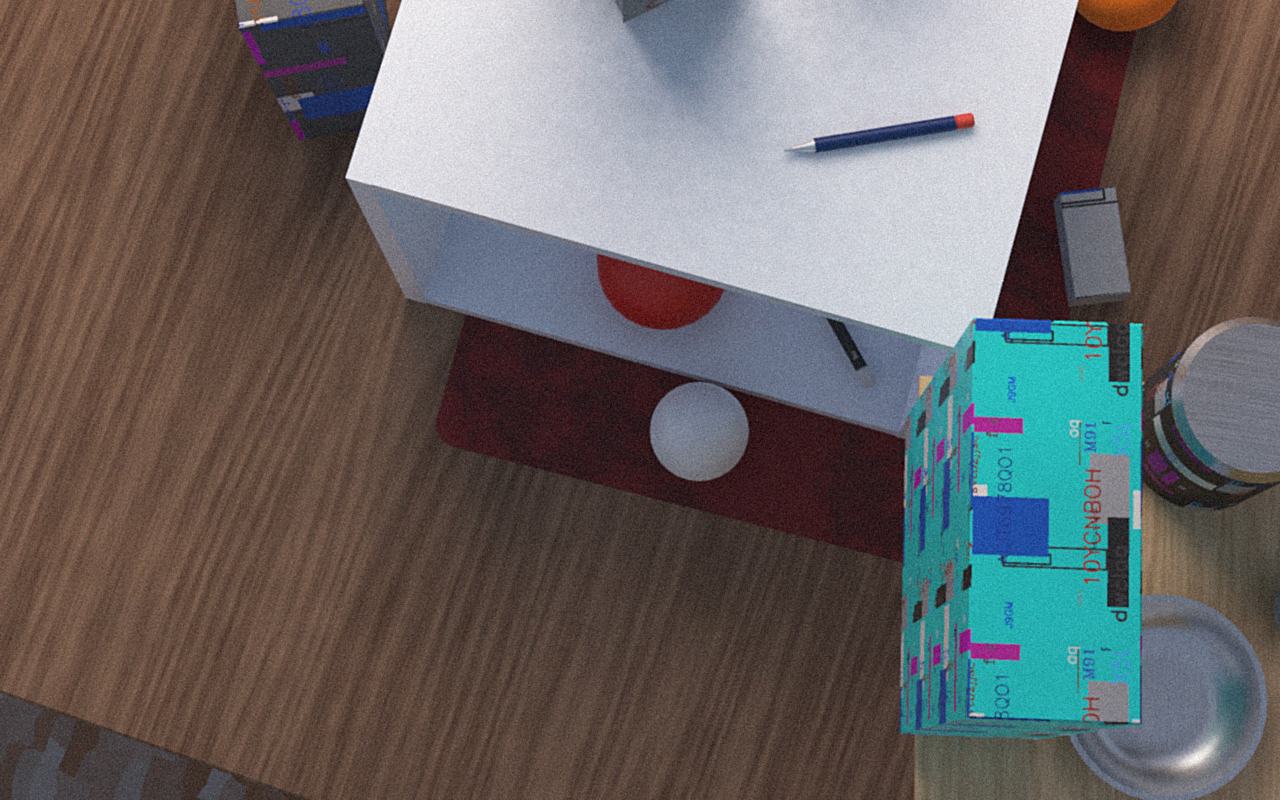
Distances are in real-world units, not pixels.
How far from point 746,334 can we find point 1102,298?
0.215m

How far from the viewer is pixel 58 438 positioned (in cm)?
141.1

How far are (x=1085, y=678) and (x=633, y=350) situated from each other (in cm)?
57.5

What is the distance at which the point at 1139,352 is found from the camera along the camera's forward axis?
0.891 meters

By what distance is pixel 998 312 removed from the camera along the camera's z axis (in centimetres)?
142.0

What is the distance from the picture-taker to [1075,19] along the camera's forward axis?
145.0cm

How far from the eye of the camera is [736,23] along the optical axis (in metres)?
1.158

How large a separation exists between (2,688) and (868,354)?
551 mm

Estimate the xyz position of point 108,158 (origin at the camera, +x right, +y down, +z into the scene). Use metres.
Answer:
(-0.327, -0.148, 1.440)

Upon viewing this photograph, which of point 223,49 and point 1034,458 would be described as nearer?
point 1034,458

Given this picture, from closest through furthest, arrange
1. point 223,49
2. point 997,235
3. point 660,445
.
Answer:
1. point 997,235
2. point 660,445
3. point 223,49

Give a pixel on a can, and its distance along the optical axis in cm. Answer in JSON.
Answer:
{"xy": [1215, 417], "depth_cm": 102.1}

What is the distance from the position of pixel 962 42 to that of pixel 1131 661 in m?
0.395

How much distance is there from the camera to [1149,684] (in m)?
1.107

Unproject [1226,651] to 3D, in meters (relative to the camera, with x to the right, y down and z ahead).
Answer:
(0.276, 0.118, 1.102)

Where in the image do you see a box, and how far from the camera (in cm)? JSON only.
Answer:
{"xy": [1092, 246], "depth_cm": 140.2}

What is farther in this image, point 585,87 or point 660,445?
point 660,445

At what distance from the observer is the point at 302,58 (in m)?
1.293

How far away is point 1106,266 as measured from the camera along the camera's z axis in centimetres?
140.0
